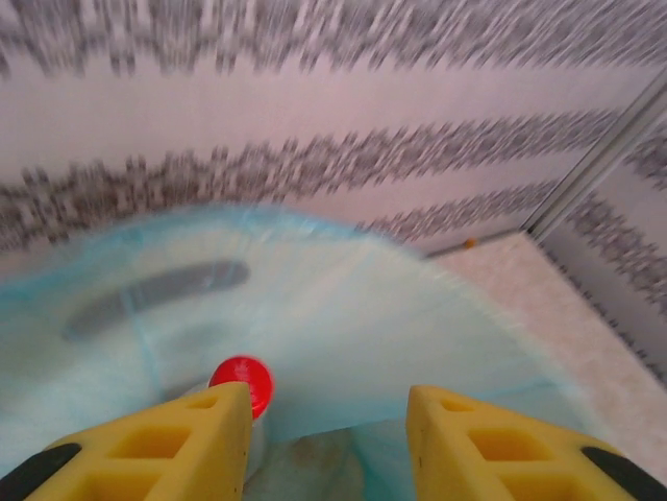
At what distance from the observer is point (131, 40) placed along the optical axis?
22.1 centimetres

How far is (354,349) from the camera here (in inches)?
8.97

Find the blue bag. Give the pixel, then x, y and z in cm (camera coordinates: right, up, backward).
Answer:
[417, 313], at (4.6, -3.0, -20.7)

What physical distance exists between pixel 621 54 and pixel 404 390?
1.606ft

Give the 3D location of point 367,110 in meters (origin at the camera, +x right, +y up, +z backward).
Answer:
(0.035, 0.122, -0.348)

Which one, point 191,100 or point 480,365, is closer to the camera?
point 480,365

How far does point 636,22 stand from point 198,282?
0.52 metres

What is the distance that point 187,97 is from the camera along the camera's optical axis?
10.33 inches

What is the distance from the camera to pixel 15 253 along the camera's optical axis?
0.29 m

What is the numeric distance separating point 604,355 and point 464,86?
0.47 meters

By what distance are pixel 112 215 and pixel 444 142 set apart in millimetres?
331

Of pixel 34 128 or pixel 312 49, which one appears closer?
pixel 34 128

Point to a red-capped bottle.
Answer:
[257,379]

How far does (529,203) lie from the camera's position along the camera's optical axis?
2.298 ft

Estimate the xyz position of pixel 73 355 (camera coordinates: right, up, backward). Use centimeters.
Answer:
(-11.3, -4.5, -18.1)

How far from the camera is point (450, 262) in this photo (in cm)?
63.9

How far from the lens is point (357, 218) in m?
0.48

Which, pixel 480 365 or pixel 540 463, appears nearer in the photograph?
pixel 540 463

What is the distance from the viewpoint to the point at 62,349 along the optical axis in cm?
17.5
